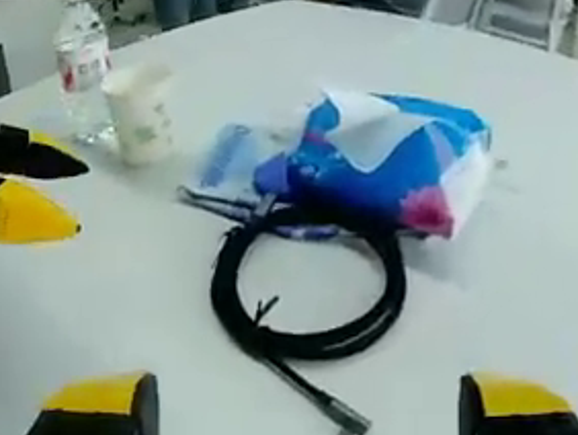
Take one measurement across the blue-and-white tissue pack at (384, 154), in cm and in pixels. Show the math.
True size ≈ 13.8 cm
Endpoints: (302, 132), (484, 182)
Size in pixels = √((484 - 302)² + (182 - 132)²) = 189 px
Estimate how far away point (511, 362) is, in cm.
22.2
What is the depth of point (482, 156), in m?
0.30
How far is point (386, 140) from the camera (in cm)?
28.3
